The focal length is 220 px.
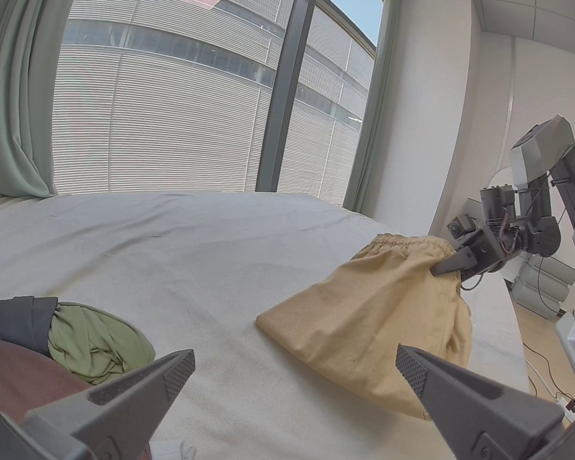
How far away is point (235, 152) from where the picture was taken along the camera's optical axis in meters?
1.388

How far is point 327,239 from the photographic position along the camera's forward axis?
0.753 metres

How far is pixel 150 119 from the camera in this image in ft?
3.120

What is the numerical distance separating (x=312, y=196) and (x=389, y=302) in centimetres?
155.9

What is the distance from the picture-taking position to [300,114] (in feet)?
4.921

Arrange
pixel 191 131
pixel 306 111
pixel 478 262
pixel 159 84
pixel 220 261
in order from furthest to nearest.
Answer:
1. pixel 306 111
2. pixel 191 131
3. pixel 159 84
4. pixel 220 261
5. pixel 478 262

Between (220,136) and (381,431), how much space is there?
1.466 m

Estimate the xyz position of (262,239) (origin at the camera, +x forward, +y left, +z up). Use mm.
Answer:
(637, 76, -27)

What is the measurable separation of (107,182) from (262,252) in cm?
96.8

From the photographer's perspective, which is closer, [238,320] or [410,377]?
[410,377]

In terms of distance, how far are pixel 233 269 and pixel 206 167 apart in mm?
1037

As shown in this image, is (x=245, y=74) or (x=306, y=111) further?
(x=306, y=111)

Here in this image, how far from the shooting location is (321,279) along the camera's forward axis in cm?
47.7

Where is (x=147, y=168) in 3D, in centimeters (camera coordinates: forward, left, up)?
(103.4, 75.6, 34.0)

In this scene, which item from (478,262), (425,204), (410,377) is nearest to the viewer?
(410,377)

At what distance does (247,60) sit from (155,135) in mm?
751

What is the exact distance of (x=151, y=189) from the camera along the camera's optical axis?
1.082m

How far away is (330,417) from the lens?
0.187 metres

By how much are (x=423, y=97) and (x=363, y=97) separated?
566 mm

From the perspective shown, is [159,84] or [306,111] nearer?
[159,84]

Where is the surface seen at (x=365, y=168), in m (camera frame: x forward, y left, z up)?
(1.994, -0.750, 0.602)

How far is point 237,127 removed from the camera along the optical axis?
1.323m

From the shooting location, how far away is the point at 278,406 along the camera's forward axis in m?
0.193
